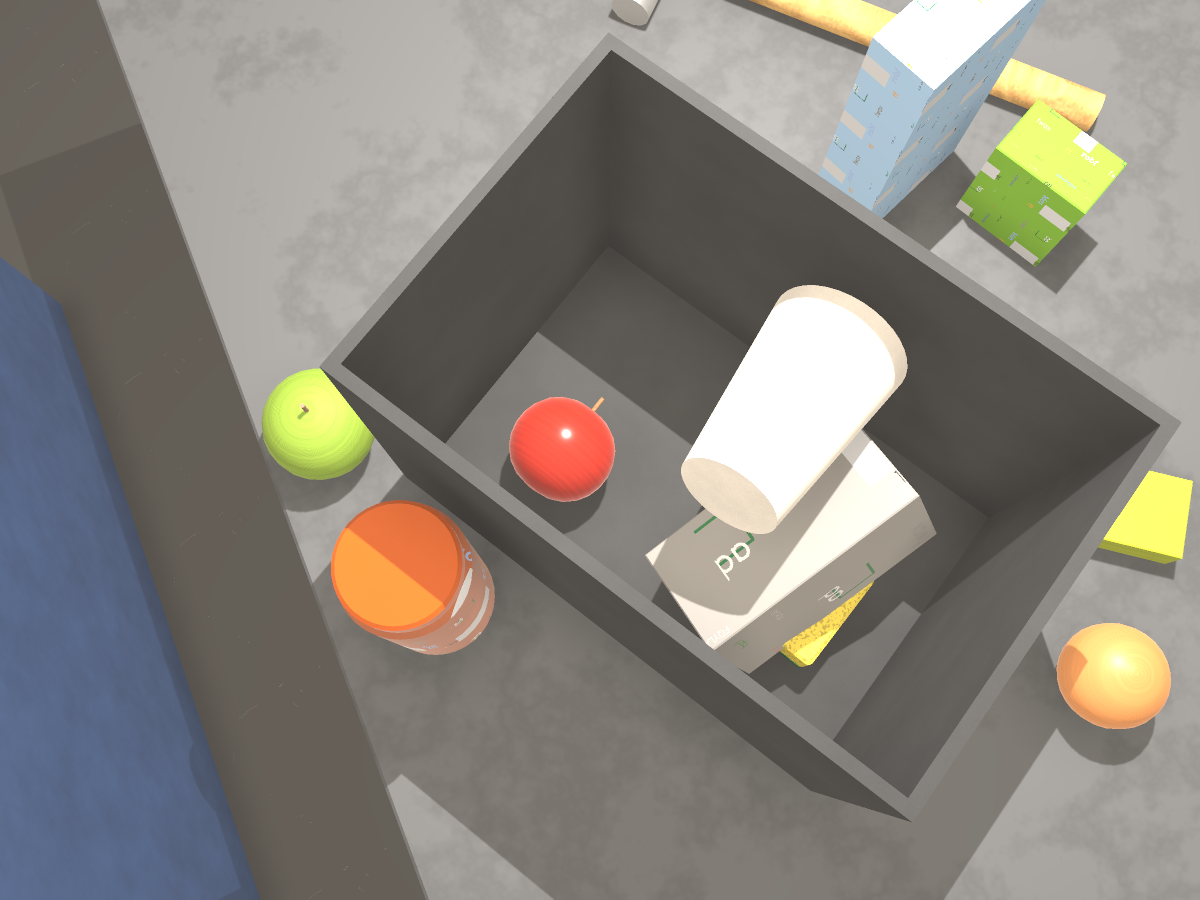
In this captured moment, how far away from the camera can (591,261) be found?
0.72 meters

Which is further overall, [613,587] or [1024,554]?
[1024,554]

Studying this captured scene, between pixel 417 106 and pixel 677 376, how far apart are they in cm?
25.1

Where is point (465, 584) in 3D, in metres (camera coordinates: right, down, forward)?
(-0.065, 0.065, 0.552)

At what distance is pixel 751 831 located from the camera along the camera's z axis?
647 millimetres

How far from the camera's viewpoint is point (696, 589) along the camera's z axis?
0.59 meters

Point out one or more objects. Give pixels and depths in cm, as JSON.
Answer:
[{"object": "ball", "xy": [1113, 676], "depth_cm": 61.2}, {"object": "cup", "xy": [793, 406], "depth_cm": 52.0}]

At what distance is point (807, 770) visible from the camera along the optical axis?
1.815ft

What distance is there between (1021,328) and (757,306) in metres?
0.19

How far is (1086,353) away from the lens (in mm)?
713

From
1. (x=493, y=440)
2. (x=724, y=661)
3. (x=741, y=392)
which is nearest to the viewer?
(x=724, y=661)

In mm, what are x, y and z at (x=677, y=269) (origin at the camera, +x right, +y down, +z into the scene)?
(46, -108, 683)

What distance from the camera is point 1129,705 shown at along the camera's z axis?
61.2cm

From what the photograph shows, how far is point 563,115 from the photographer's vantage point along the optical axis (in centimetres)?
51.8

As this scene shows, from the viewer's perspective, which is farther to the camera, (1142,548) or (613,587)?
(1142,548)

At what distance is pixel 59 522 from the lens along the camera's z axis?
42.80 inches

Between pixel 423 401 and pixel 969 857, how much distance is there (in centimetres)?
39.7

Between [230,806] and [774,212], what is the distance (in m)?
0.97
